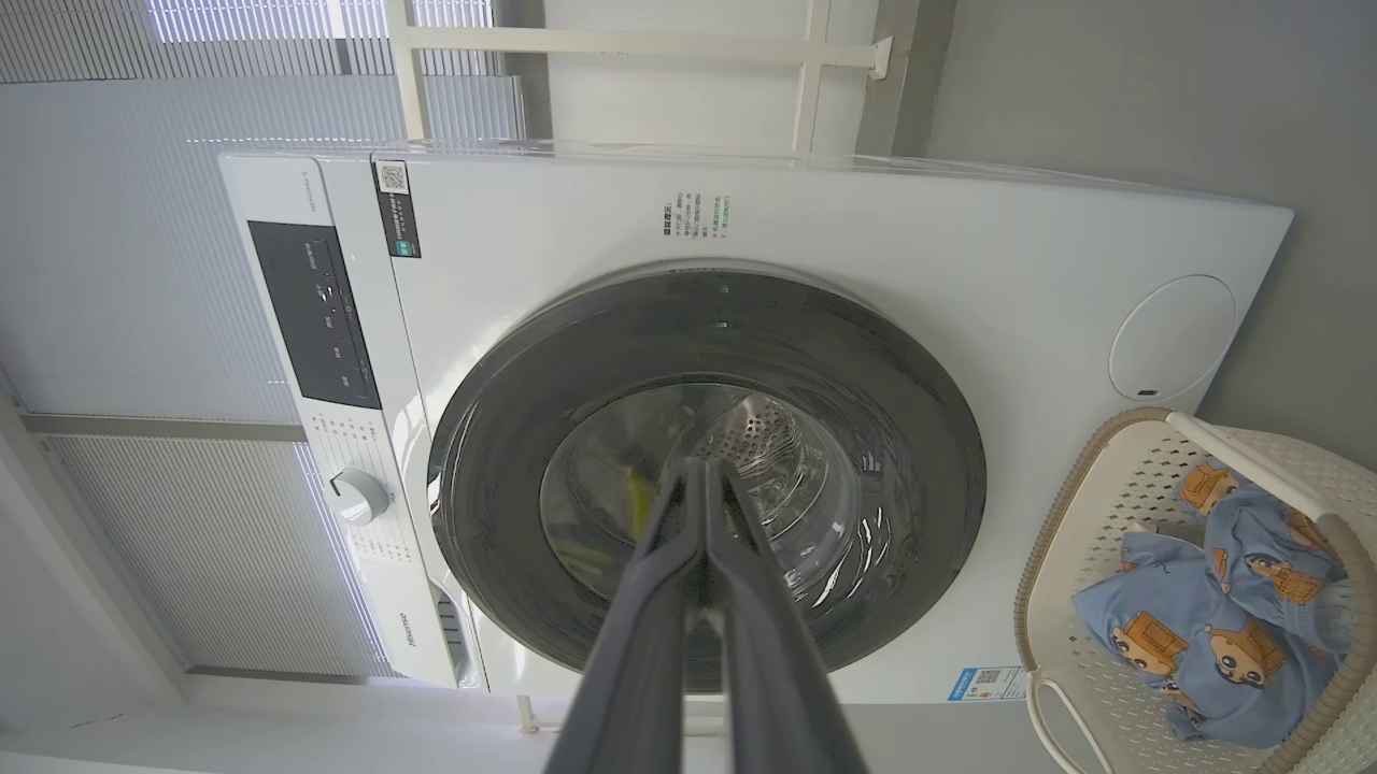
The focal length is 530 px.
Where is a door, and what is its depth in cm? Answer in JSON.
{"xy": [494, 429], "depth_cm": 40.2}
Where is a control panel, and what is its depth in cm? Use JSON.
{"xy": [312, 312], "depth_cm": 40.7}
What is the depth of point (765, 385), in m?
0.39
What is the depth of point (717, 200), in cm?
36.2
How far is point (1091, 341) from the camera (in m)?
0.41
